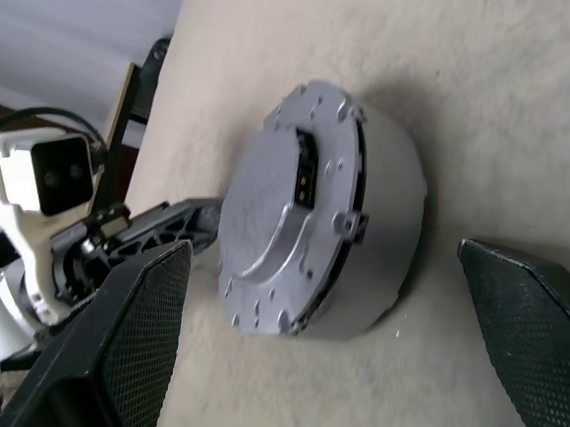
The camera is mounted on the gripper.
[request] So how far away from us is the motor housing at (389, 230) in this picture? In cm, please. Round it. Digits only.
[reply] 10
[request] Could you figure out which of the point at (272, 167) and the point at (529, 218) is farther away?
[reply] point at (272, 167)
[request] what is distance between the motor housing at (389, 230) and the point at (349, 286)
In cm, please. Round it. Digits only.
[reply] 2
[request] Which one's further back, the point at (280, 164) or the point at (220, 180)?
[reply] point at (220, 180)
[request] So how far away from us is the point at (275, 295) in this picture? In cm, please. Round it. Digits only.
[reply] 11
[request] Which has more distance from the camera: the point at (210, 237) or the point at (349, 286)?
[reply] point at (210, 237)
